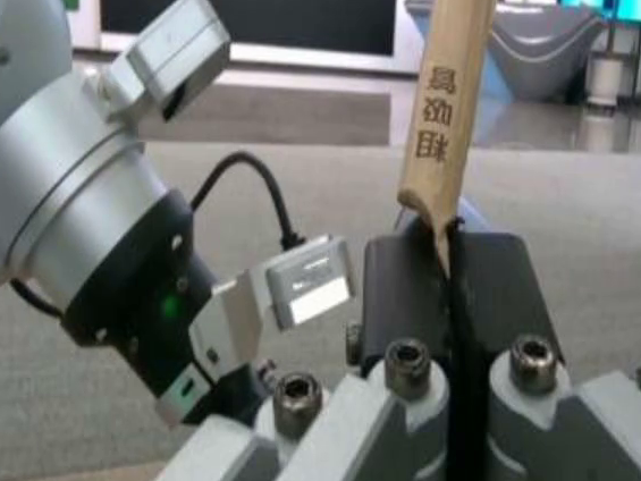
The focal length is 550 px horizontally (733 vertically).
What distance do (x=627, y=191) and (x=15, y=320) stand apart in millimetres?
2558

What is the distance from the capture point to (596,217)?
2.16 metres

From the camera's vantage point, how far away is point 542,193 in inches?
96.27

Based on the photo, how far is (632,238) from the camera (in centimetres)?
194.2

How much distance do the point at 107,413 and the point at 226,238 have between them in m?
0.77

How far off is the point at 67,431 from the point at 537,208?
1.87 metres

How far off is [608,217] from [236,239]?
1.52 m

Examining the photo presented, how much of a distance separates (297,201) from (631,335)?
1159 mm

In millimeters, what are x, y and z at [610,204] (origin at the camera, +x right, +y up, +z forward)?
(1303, 121, 2344)

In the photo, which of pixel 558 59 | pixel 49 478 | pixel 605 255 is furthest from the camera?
pixel 558 59

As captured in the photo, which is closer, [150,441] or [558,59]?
[150,441]

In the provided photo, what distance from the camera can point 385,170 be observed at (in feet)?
8.54

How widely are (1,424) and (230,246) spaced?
78.2 cm

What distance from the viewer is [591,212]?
87.39 inches

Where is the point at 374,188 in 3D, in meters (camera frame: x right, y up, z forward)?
(0.223, 0.159, 2.232)

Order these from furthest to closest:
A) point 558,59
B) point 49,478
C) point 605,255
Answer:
point 558,59 > point 605,255 > point 49,478

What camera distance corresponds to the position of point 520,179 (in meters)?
2.65

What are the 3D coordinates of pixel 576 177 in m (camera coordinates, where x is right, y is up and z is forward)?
(1.350, 0.250, 2.770)

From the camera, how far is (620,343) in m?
1.26

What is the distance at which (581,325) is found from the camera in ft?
4.39

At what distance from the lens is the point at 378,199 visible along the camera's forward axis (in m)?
2.10
